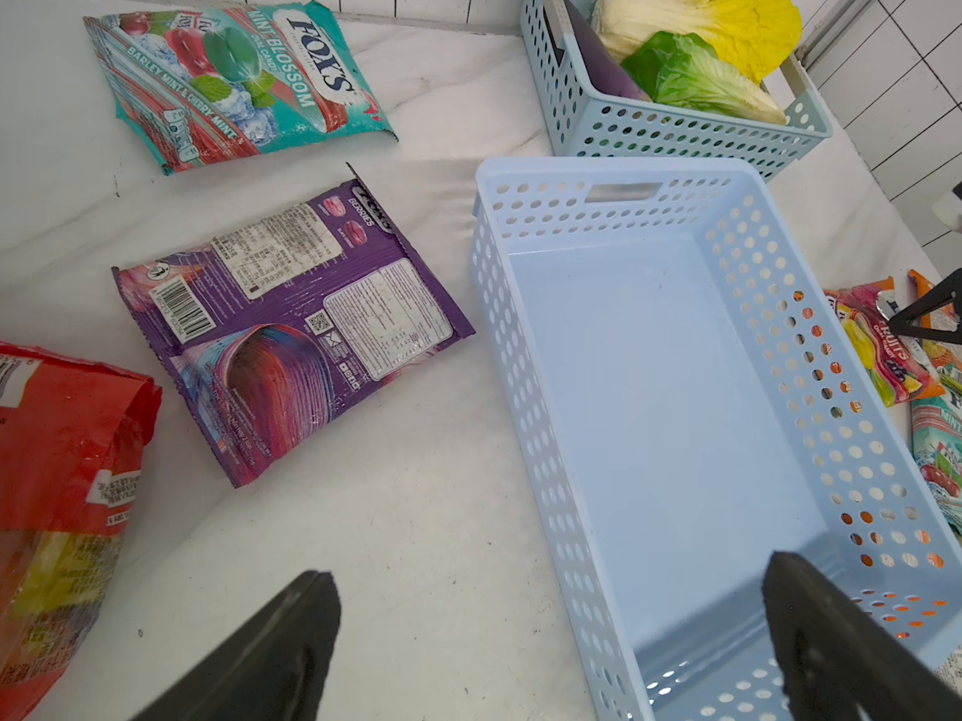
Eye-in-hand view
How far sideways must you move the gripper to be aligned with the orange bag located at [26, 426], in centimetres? 20.0 cm left
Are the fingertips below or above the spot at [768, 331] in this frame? below
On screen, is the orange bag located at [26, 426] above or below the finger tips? above
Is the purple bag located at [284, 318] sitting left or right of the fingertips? left
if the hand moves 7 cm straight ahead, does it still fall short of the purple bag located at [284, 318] yes
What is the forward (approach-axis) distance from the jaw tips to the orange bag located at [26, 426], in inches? 3.0 in
